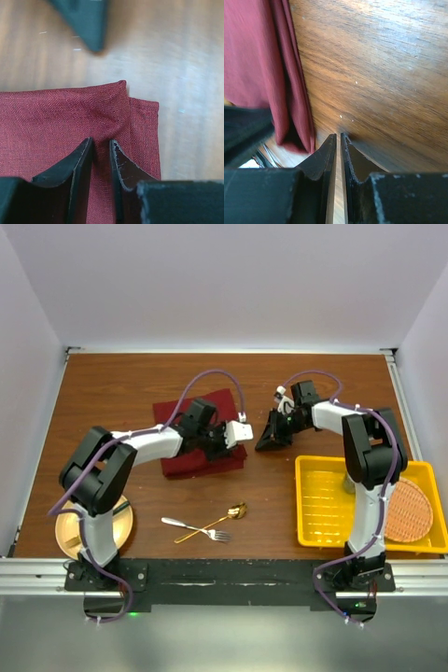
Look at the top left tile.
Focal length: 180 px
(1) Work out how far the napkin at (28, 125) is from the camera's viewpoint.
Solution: Roughly 16.2 centimeters.
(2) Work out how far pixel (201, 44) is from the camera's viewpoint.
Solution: Roughly 15.4 centimeters.
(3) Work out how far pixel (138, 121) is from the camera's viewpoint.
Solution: Roughly 15.7 centimeters.
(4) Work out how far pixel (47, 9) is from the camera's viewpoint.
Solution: Roughly 17.0 centimeters.
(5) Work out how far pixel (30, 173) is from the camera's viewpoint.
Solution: Roughly 16.8 centimeters.
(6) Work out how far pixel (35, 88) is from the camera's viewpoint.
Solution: Roughly 17.2 centimeters.
